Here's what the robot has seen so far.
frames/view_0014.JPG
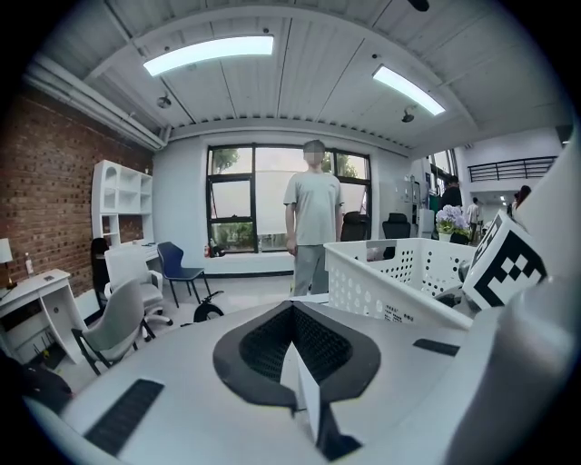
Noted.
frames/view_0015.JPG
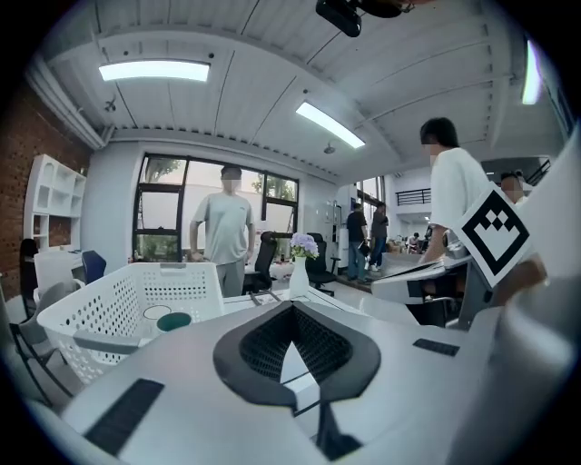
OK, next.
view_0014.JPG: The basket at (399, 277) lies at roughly 0.24 meters from the camera.
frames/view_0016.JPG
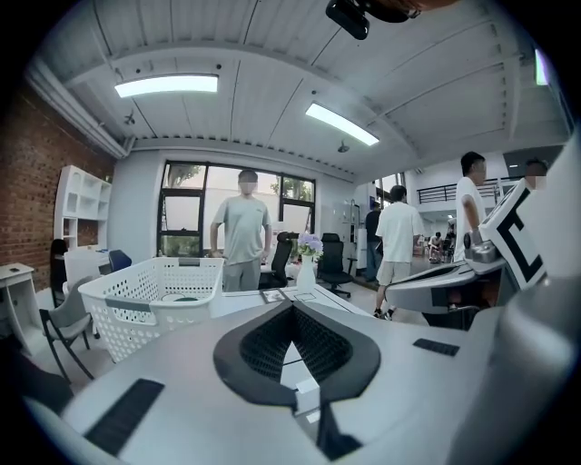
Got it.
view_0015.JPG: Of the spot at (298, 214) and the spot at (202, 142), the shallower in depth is the spot at (202, 142).
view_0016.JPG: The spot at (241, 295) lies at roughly 0.63 meters from the camera.
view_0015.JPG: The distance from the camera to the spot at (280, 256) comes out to 3.25 meters.
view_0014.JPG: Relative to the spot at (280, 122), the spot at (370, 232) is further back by 0.90 meters.
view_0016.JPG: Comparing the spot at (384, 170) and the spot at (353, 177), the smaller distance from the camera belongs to the spot at (384, 170).
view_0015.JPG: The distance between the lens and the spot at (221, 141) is 2.14 meters.
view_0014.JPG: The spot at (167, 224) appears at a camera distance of 2.02 meters.
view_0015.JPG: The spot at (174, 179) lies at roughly 2.08 meters from the camera.
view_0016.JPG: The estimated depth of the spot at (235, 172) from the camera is 2.76 meters.
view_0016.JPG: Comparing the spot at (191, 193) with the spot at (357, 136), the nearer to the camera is the spot at (357, 136).
